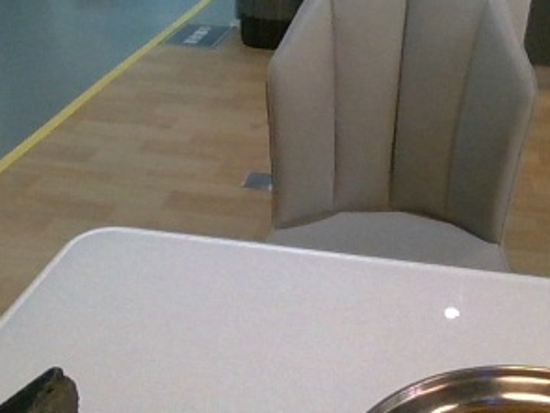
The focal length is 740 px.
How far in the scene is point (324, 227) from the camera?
146.2 centimetres

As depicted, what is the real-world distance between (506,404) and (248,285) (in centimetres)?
40.0

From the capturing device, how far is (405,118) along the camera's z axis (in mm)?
1414

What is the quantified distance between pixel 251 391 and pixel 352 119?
34.48 inches

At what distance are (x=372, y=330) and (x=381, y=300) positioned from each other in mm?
50

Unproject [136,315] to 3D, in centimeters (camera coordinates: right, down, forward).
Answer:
(-13.5, 10.7, 73.2)

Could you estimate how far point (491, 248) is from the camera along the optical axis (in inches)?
54.15

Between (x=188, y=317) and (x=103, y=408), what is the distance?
5.46 inches

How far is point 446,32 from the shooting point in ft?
4.346

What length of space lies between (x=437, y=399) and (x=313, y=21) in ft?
3.381

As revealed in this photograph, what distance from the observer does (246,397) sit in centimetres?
62.7

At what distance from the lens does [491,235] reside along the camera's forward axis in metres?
1.389

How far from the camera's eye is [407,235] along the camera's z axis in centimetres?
142.6

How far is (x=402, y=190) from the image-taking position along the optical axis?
1.490m

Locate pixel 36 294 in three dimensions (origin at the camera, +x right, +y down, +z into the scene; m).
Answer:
(-0.243, 0.091, 0.765)

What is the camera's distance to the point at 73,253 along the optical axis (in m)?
0.833

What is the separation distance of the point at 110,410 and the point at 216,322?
14.4cm

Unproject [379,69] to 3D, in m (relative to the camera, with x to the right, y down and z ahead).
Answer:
(0.195, -0.251, 1.383)
